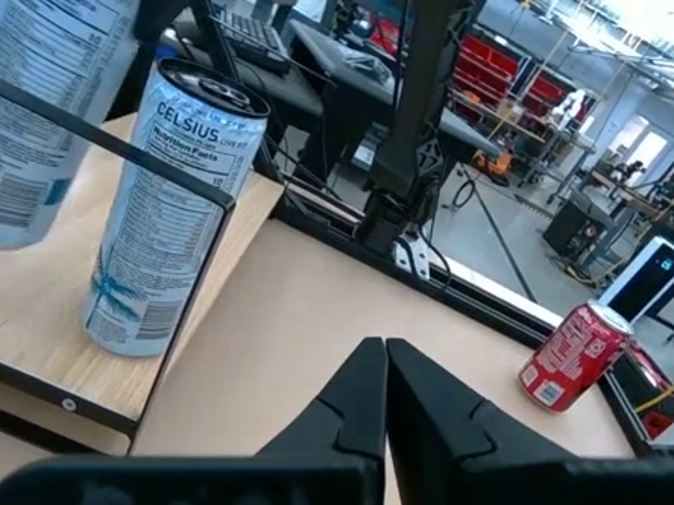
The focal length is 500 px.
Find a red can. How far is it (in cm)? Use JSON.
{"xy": [586, 341], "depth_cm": 50.8}
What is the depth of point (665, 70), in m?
4.145
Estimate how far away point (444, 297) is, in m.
0.657
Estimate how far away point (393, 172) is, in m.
0.599
